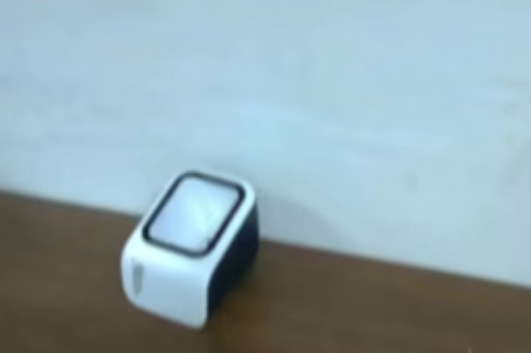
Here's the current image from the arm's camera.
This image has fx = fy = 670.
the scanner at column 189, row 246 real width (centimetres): 10.3
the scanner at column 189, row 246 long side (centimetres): 14.9
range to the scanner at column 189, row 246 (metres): 0.591
